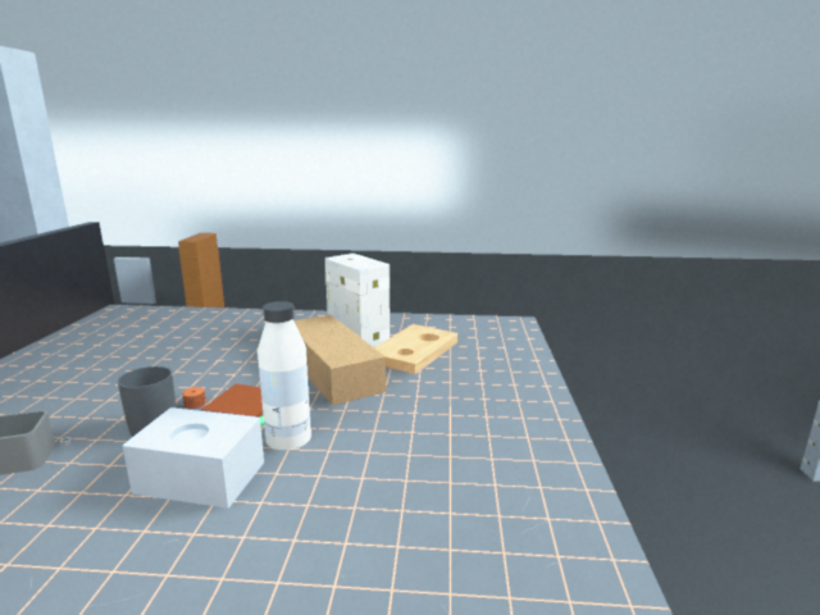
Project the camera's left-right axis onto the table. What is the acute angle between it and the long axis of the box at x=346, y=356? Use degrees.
60 deg
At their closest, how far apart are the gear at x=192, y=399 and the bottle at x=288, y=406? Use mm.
112 mm
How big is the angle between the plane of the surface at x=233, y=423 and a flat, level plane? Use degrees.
0 deg
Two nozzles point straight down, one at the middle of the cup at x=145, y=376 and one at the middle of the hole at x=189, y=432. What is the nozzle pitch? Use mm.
126 mm
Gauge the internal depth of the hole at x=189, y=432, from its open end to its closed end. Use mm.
7 mm
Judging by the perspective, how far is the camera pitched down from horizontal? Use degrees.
18 deg
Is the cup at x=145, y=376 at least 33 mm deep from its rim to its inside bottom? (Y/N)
Y
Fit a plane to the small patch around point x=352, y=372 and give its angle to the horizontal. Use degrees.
90 deg
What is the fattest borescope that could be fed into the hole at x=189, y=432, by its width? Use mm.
35 mm
